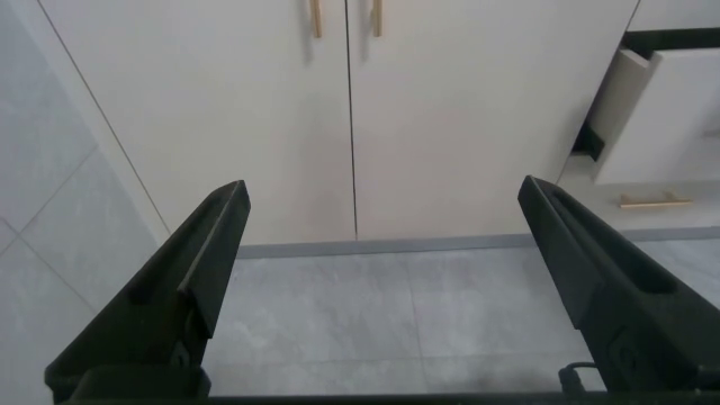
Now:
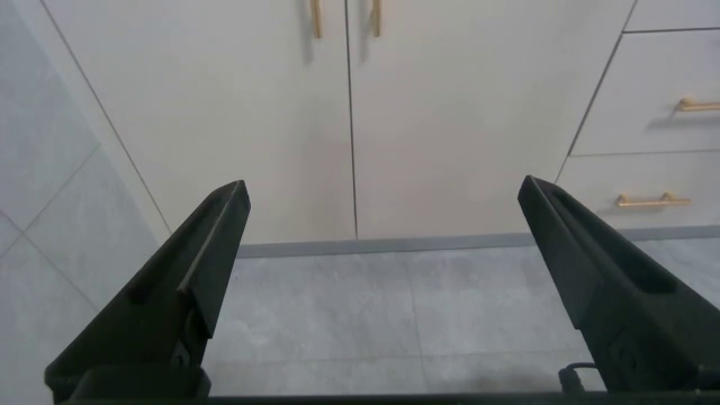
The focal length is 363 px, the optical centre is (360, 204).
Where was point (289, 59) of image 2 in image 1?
[289, 58]
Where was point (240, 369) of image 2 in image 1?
[239, 371]
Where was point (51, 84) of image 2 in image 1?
[47, 84]
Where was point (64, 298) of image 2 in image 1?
[62, 300]
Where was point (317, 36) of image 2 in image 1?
[317, 36]
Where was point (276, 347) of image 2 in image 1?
[275, 348]
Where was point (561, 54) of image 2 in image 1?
[563, 54]
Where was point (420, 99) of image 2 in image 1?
[420, 99]
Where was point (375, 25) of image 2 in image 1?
[375, 25]
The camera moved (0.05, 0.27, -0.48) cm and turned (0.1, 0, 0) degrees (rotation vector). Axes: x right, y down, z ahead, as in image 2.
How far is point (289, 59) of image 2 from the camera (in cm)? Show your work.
Match in image 1: (289, 58)
Lens distortion: small
Corrected for the turn = (289, 58) rotated by (-0.1, 0, 0) degrees = (289, 59)
Parallax in x = 289 - 289 = 0 px, too small to triangulate
Estimated depth ≈ 52.8 cm
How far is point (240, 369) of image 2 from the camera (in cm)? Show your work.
Match in image 1: (239, 371)
Lens distortion: small
Corrected for the turn = (239, 371) rotated by (-0.1, 0, 0) degrees = (239, 372)
Parallax in y = 372 - 369 = 3 px, too small to triangulate
Estimated depth ≈ 74.5 cm
